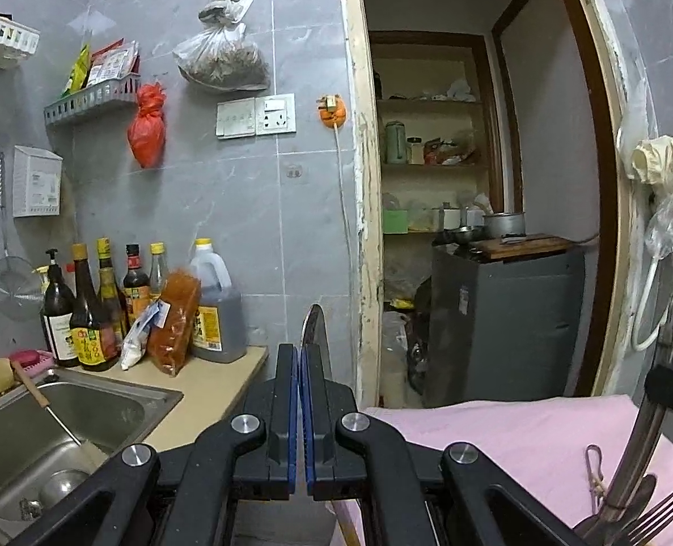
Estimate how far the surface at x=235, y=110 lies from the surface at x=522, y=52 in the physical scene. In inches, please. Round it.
61 in

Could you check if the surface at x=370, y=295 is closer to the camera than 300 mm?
no

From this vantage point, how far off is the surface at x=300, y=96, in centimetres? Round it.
66 cm

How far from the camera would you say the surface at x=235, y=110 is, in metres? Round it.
0.66 m

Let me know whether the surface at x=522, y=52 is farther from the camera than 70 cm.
yes

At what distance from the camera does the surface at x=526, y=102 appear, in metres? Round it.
1.44 m

